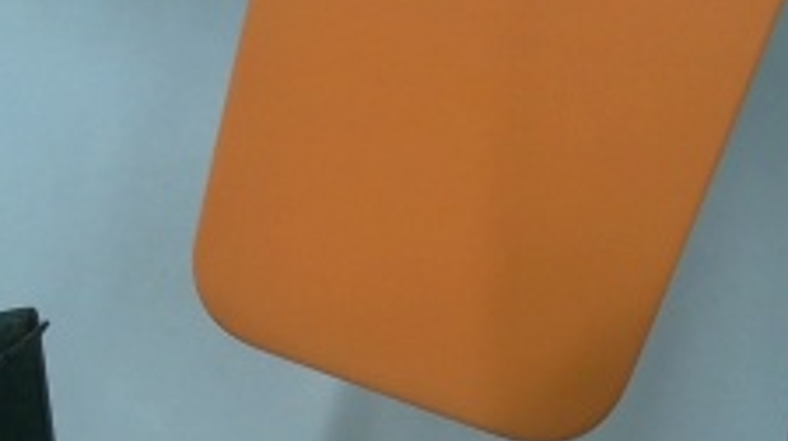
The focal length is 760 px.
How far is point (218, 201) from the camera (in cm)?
12.8
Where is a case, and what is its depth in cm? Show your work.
Pixel: (509, 131)
Edges: (252, 0), (715, 170)
Size in the image = √((715 − 252)² + (170 − 0)²) = 493 px
True size ≈ 7.4 cm
Depth = focal length × true size ÷ size in the image = 760 × 7.4 ÷ 493 = 11.4 cm
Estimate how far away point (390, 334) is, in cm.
12.5
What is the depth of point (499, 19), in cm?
11.1
